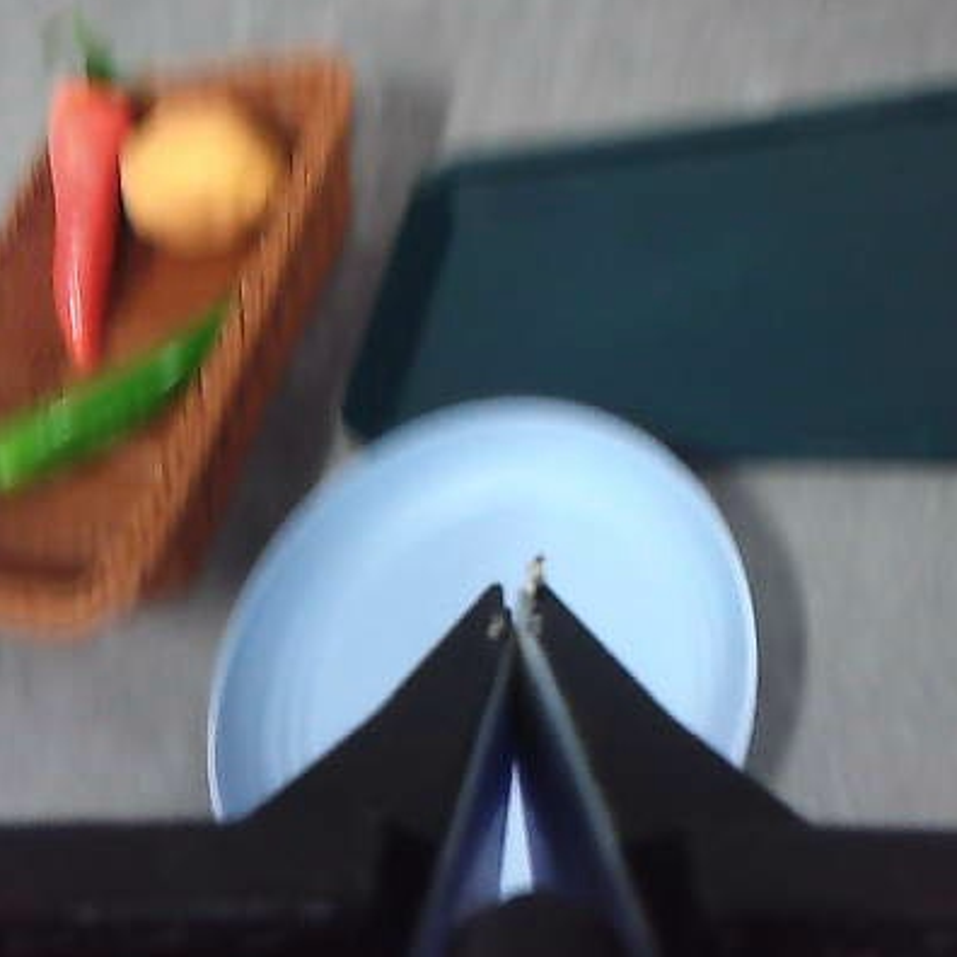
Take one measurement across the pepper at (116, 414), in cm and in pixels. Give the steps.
Actual size ≈ 3.1 cm
Edges: (96, 376), (128, 436)
Apparent size = √((128 - 96)² + (436 - 376)²) = 68 px
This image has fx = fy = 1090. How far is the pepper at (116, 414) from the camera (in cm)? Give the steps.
Depth = focal length · actual size / apparent size = 1090 · 3.1 / 68 = 49.7 cm
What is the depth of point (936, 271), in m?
0.385
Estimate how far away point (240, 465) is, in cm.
48.0
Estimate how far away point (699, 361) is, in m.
0.409
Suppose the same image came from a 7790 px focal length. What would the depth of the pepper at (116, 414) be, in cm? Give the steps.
Depth = focal length · actual size / apparent size = 7790 · 3.1 / 68 = 355.1 cm
